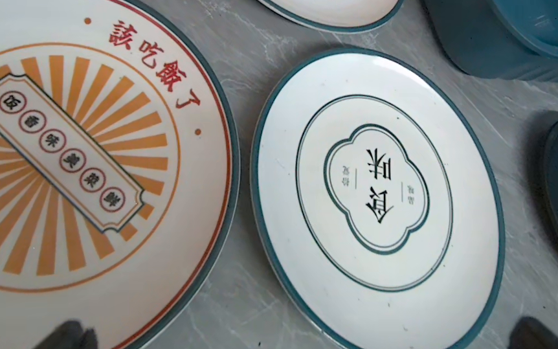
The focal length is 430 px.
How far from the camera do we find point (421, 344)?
9.93 inches

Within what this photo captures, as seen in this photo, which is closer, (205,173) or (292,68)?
(205,173)

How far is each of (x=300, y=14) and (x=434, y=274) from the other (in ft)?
0.59

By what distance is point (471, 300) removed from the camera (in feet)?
0.90

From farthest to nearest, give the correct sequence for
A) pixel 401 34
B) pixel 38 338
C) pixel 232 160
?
pixel 401 34
pixel 232 160
pixel 38 338

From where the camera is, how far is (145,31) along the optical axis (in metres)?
0.24

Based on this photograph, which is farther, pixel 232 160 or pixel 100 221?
pixel 232 160

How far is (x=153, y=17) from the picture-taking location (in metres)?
0.24

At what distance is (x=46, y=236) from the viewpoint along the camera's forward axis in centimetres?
20.4

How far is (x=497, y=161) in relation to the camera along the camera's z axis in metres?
0.34

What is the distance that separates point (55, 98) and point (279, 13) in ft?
0.45

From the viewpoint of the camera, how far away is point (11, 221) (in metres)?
0.20

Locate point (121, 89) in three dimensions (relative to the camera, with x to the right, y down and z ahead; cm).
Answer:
(-8.3, -4.4, 23.2)

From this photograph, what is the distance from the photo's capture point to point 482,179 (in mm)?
308

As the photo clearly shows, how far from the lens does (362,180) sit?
11.01 inches

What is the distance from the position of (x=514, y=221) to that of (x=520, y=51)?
0.393 feet

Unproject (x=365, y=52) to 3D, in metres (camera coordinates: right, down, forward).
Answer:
(0.061, -0.081, 0.293)

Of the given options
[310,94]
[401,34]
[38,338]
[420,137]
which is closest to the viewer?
[38,338]

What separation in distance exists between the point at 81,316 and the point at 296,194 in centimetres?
12.0

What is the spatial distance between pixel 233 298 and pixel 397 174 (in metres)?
0.13

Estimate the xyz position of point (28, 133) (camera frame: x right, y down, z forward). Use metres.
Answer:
(-0.117, -0.020, 0.210)

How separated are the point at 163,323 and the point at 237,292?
4.5 centimetres

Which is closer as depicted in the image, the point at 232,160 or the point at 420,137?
the point at 232,160
